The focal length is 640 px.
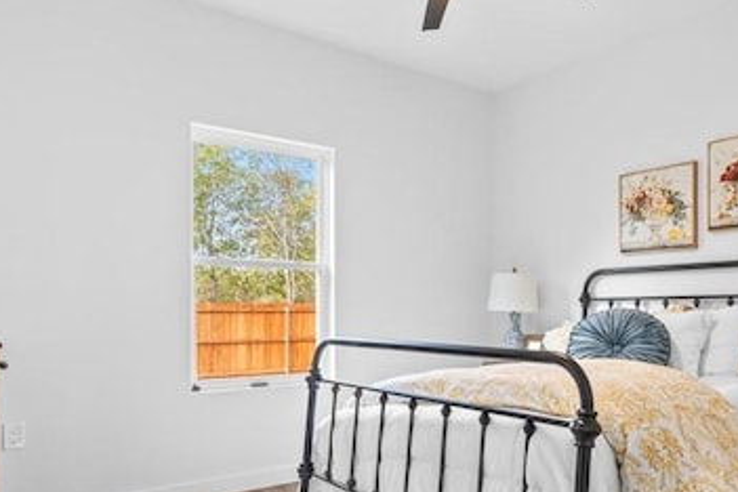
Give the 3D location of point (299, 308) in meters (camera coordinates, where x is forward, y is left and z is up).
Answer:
(4.01, 0.41, -0.40)

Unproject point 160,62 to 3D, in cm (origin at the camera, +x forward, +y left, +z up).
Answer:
(361, 105, 93)

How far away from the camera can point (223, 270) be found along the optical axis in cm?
379

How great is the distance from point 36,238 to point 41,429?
2.92 feet

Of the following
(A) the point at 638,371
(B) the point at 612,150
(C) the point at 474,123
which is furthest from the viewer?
(C) the point at 474,123

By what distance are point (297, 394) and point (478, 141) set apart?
2.30 m

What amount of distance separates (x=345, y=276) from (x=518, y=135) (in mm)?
1688

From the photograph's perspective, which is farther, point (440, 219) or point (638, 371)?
point (440, 219)

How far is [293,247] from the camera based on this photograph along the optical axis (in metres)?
4.03

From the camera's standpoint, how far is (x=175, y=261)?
11.7 ft

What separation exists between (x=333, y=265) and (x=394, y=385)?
178cm

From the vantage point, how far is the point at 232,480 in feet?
11.6

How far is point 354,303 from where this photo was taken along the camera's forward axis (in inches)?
162

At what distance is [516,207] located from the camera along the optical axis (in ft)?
15.2

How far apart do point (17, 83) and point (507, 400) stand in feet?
8.81

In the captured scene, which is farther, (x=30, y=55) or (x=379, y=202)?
(x=379, y=202)

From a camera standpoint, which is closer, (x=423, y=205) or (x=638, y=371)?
(x=638, y=371)

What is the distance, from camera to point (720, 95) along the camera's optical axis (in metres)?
3.38

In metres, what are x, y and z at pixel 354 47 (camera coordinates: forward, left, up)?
(4.19, 0.06, 1.21)

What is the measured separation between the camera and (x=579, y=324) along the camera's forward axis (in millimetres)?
3215

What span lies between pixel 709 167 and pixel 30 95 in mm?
3411

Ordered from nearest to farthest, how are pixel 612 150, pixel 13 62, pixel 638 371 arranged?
pixel 638 371 < pixel 13 62 < pixel 612 150

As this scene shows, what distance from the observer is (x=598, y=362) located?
250cm
